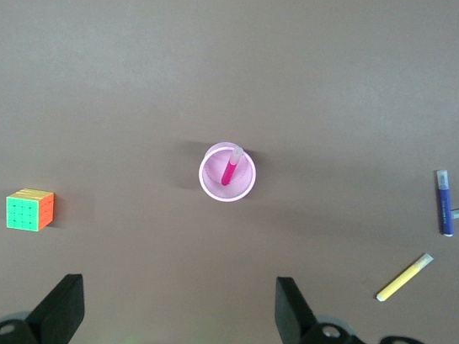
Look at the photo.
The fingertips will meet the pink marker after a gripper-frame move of 6.7 cm to the right, 6.4 cm up and 34.0 cm forward.
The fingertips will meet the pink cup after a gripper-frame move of 7.9 cm to the right, 1.0 cm up and 40.8 cm forward.
